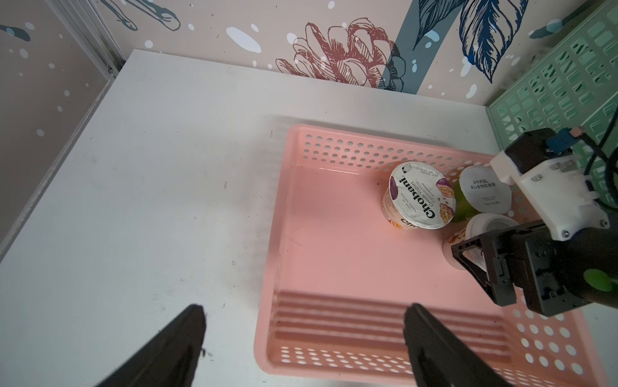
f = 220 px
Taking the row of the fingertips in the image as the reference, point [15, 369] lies below it.
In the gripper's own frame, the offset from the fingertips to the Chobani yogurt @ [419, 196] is 0.156 m right, 0.055 m down and 0.197 m forward.
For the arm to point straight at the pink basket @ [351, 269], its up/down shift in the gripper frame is 0.141 m down.
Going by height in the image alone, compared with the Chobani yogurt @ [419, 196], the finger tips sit lower.
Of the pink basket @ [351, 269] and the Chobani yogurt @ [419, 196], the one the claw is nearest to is the pink basket.
